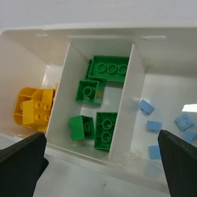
**Question:** What advance is still needed to bring the fingertips level with the white tray at x=107, y=26? Roughly is fine.
**Answer:** approximately 0.11 meters

